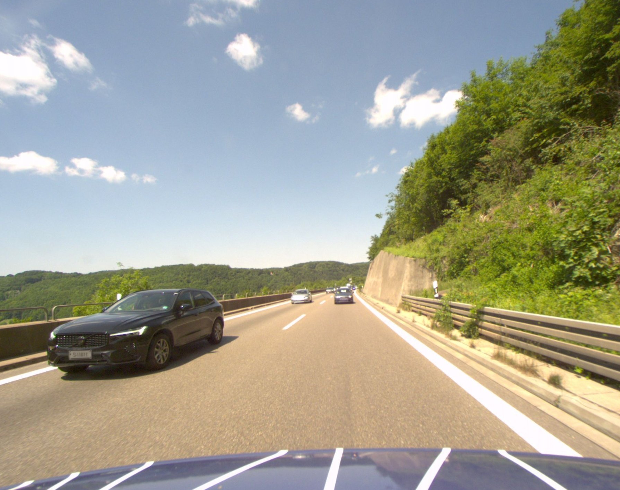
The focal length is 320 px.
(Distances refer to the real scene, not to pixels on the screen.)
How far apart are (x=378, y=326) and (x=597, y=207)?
775cm

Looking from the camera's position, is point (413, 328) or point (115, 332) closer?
point (115, 332)

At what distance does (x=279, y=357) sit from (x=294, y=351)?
0.78m

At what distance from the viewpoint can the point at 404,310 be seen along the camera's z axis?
16245mm

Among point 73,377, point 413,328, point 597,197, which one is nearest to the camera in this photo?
point 73,377

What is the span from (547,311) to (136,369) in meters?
9.32

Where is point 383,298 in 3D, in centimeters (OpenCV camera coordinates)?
(626, 454, 2577)

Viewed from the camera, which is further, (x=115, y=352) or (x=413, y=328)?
(x=413, y=328)

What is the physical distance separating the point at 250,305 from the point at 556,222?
2156 centimetres

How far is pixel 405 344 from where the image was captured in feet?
27.1

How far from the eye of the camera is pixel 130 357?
5765mm

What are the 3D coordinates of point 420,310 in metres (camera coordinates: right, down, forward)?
(4.74, 2.80, 12.80)

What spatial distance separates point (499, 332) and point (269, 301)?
27.5m

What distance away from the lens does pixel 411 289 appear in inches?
704

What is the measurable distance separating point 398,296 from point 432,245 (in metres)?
3.89

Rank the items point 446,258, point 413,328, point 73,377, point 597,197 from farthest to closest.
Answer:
point 446,258 → point 413,328 → point 597,197 → point 73,377

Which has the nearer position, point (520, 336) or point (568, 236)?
point (520, 336)

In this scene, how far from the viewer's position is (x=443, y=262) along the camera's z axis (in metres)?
17.5

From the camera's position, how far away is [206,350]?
8887 mm

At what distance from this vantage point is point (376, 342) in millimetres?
8839

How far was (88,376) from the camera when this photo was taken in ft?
21.8

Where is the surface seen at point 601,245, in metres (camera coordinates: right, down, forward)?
(6.83, 0.00, 6.84)

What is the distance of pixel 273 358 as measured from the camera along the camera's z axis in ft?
24.2
